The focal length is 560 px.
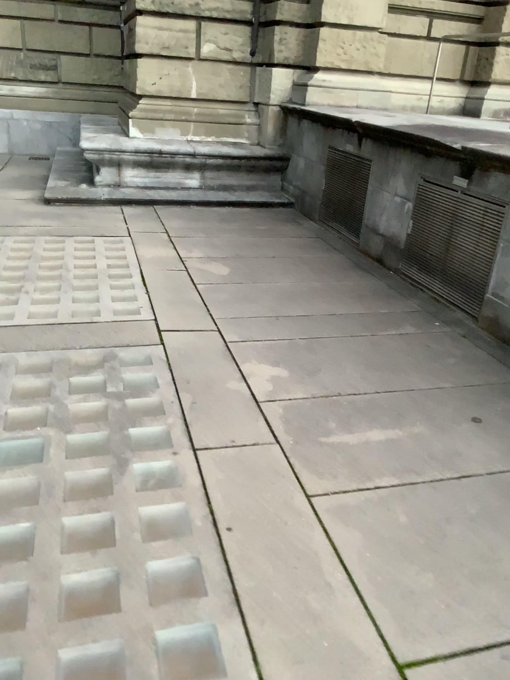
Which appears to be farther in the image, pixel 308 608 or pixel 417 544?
pixel 417 544

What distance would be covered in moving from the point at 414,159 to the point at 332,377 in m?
2.51

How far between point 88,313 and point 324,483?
2.17 m

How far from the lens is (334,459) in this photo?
2504 millimetres

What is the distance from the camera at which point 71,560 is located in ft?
6.14

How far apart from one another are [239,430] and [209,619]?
104 cm

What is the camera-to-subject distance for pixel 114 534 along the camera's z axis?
78.6 inches

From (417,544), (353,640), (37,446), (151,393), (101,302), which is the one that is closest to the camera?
(353,640)

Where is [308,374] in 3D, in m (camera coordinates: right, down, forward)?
(0.31, 0.24, 3.23)

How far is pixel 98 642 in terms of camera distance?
1.61 metres

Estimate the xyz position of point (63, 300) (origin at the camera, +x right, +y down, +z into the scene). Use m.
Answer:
(-1.35, -0.23, 3.99)

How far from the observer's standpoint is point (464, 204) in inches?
167

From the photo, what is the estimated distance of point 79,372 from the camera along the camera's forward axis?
120 inches

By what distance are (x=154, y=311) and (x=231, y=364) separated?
3.03ft

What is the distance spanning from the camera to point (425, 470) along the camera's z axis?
2.47 metres

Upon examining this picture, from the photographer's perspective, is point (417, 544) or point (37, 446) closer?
point (417, 544)

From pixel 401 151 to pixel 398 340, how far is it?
6.67 ft

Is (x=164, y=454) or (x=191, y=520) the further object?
(x=164, y=454)

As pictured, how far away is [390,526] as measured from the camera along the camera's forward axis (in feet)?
6.99

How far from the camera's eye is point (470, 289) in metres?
4.21

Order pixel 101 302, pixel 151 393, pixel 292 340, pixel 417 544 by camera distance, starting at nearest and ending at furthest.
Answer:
pixel 417 544 < pixel 151 393 < pixel 292 340 < pixel 101 302

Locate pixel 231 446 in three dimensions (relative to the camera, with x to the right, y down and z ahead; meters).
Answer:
(-0.10, 0.51, 2.54)

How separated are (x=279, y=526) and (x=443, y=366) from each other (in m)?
1.82
